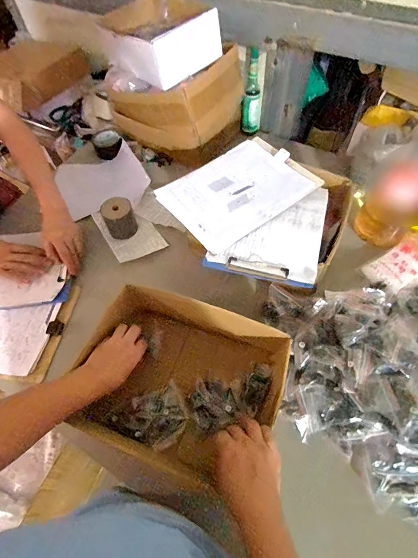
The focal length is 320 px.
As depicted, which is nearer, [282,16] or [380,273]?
[380,273]

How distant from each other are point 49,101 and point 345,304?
125.7 centimetres

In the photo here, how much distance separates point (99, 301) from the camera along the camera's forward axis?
74.2 centimetres

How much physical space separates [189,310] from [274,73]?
29.57 inches

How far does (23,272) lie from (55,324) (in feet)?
0.561

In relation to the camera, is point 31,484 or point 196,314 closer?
point 196,314

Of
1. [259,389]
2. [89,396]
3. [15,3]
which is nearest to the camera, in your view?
[89,396]

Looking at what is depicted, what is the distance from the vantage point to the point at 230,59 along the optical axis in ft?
2.795

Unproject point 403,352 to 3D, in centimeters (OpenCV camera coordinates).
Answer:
(32.8, 12.4, 53.3)

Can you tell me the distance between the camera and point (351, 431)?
0.515m

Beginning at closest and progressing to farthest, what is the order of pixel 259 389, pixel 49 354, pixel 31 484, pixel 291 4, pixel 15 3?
1. pixel 259 389
2. pixel 49 354
3. pixel 291 4
4. pixel 31 484
5. pixel 15 3

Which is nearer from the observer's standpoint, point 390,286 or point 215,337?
point 215,337

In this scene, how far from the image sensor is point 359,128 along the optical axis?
3.004 feet

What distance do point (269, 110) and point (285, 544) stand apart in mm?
1067

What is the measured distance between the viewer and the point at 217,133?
3.155 ft

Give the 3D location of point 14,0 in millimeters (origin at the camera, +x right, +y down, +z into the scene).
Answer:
(-799, -1141, 1298)

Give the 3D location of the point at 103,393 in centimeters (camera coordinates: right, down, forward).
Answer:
(-16.5, 17.7, 49.2)

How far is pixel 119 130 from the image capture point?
1041mm

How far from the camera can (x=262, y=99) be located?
0.983 metres

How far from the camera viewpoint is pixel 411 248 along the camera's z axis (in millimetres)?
737

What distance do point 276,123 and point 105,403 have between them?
0.952 metres

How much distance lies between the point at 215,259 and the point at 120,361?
25.4cm

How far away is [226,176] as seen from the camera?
2.438 ft
